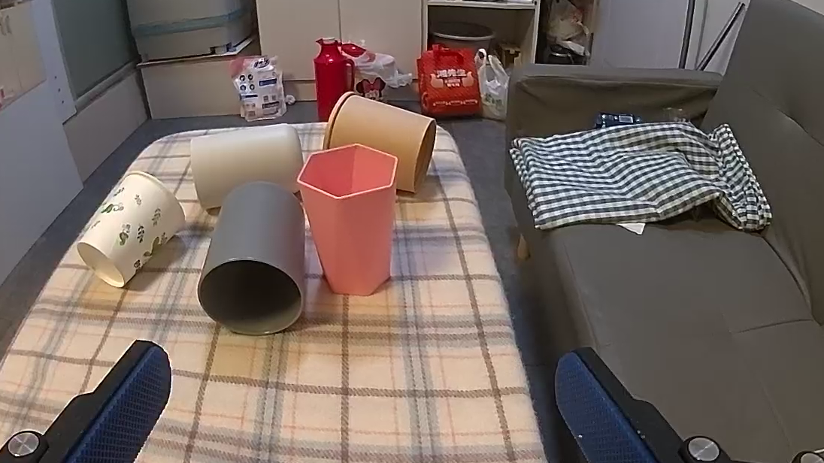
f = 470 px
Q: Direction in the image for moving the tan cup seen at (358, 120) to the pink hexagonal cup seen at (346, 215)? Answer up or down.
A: down
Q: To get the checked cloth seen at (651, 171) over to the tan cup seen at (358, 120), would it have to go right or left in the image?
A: left
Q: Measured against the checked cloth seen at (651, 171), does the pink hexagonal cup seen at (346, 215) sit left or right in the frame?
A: left
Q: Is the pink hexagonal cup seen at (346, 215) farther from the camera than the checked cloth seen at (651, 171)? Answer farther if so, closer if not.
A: closer
